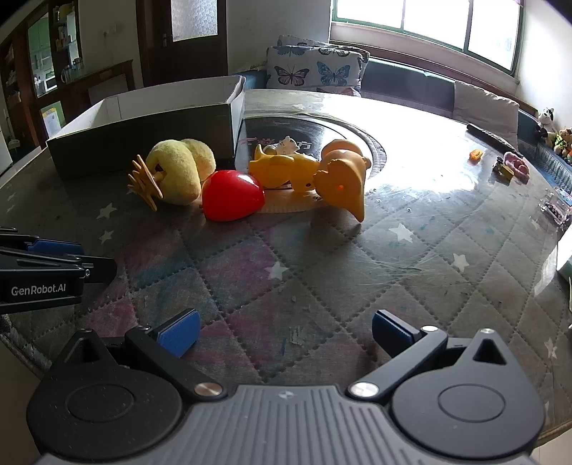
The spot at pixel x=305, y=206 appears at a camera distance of 237 millimeters.
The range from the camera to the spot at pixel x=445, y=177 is 295 millimeters.
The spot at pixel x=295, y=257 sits 194 millimeters from the camera.
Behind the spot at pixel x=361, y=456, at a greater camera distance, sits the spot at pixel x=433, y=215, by 200 millimeters.
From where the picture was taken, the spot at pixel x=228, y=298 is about 168 millimeters away.
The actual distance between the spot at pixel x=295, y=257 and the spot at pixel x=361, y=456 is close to 162 millimeters.
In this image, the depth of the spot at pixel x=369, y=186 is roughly 266 millimeters.
